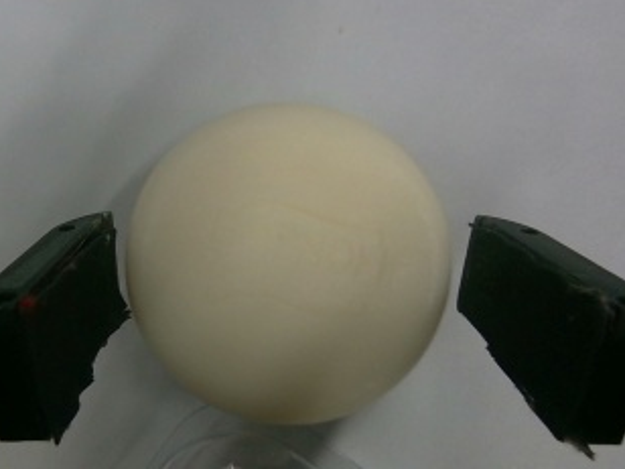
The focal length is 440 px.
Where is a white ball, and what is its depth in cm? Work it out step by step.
Position in the image: (289, 252)
Endpoints: (128, 264), (447, 264)
Span in the image = 447 - 128 = 319 px
Physical span ≈ 5.5 cm
Distance = focal length · physical span / span in the image = 440 · 5.5 / 319 = 7.6 cm
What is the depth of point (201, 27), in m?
0.122
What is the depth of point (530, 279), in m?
0.073
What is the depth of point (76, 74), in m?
0.123
